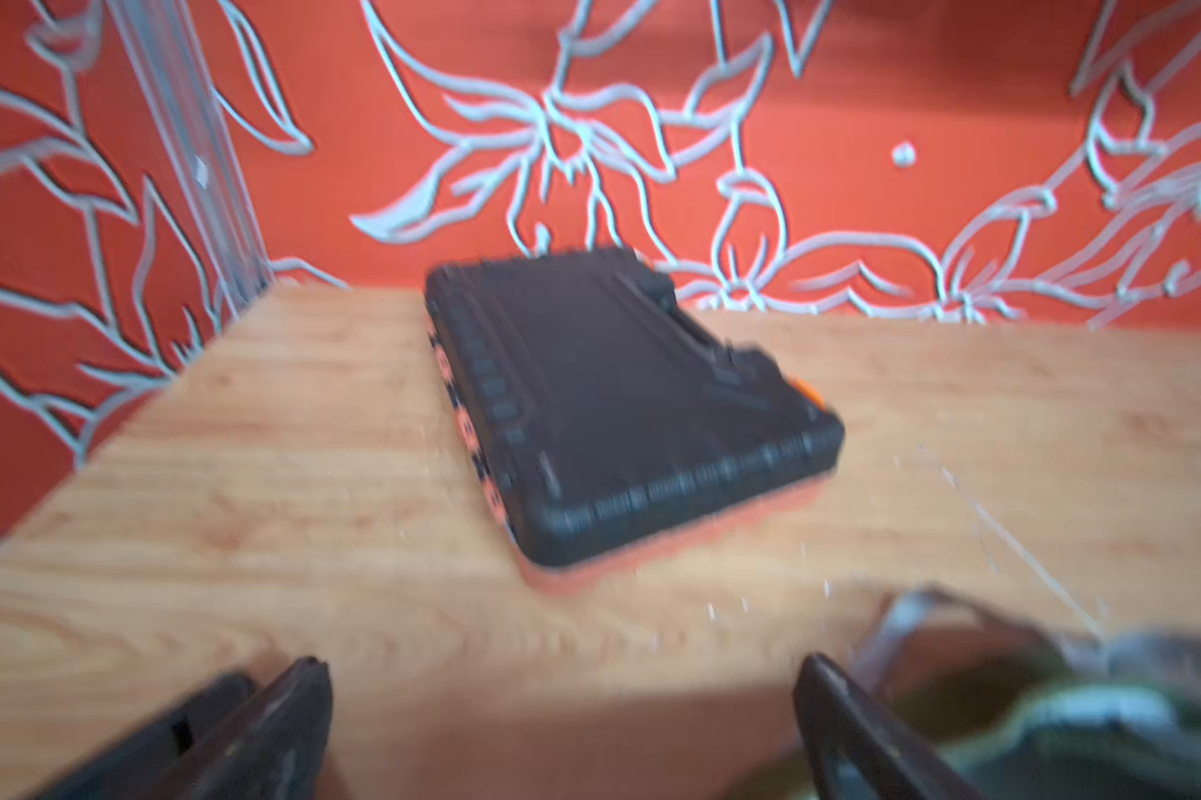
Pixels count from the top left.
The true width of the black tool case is 18 cm.
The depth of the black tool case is 25 cm.
